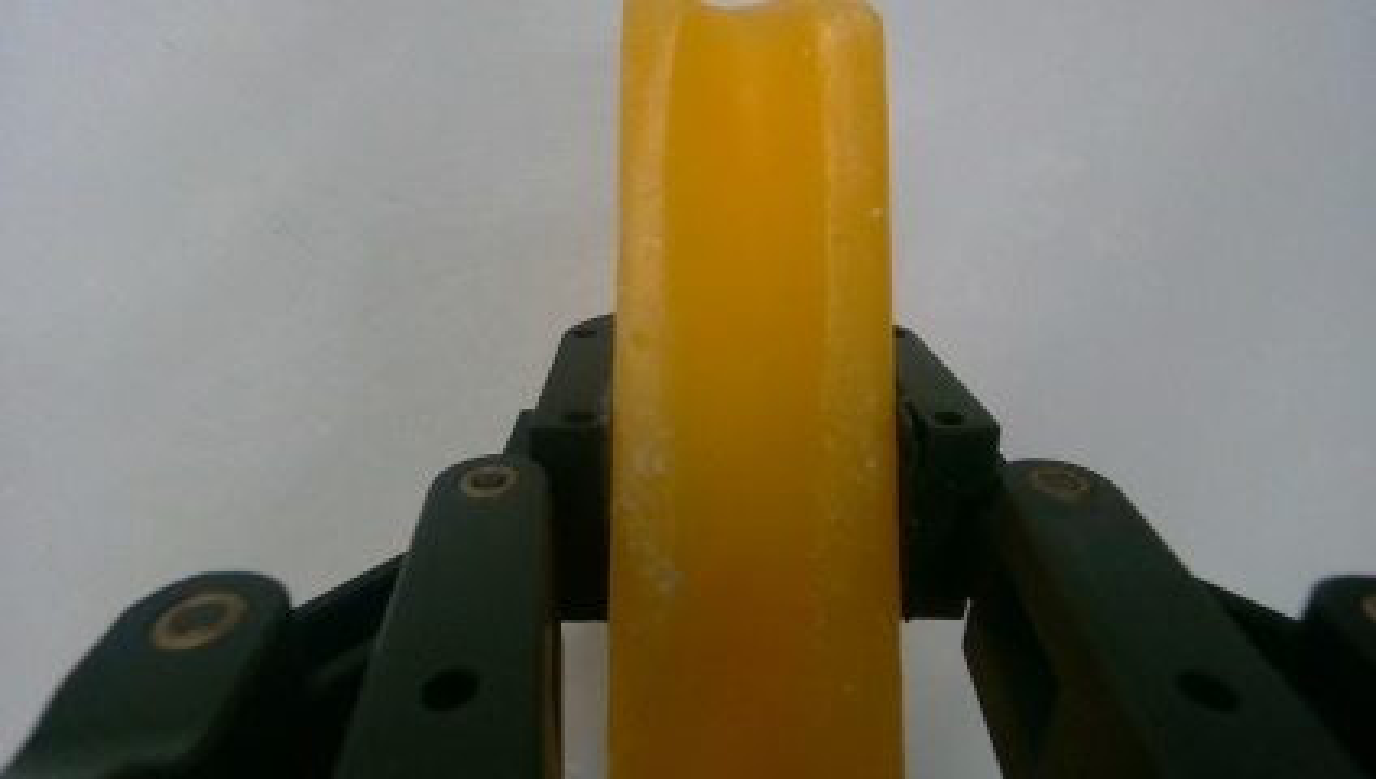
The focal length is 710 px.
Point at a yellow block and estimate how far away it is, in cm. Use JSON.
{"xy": [757, 689], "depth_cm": 7.7}
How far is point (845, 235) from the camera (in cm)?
8.5
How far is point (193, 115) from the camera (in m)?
0.143
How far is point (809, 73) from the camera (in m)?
0.089
